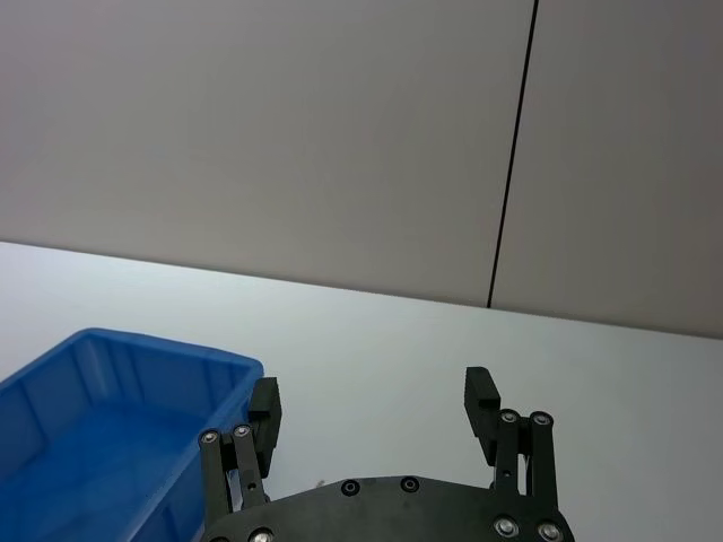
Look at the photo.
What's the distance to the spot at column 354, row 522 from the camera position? 9.7 cm
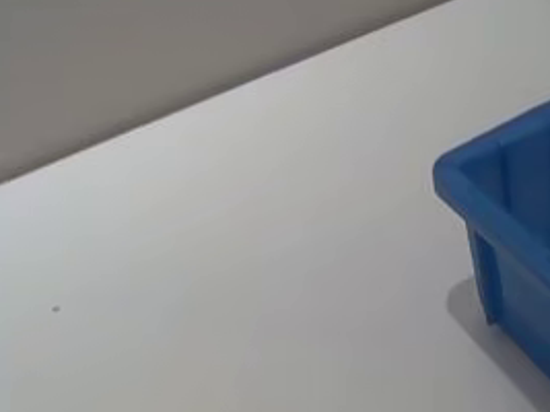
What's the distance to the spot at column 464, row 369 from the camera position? 30.3 cm
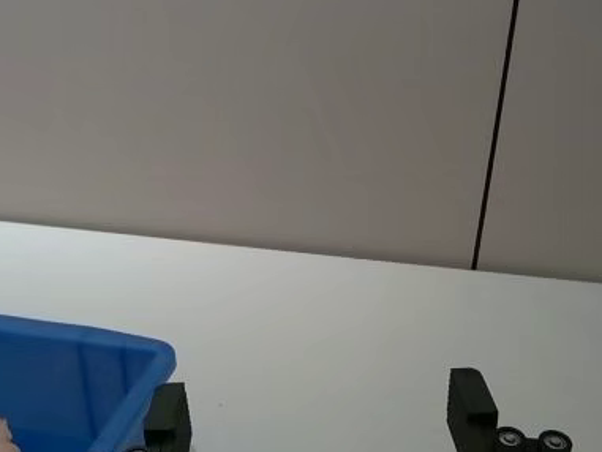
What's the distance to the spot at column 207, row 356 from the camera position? 43.5 cm
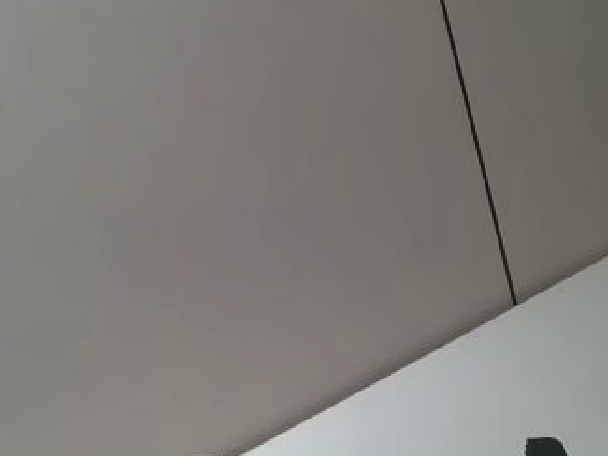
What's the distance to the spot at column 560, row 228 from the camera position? 67.3 cm
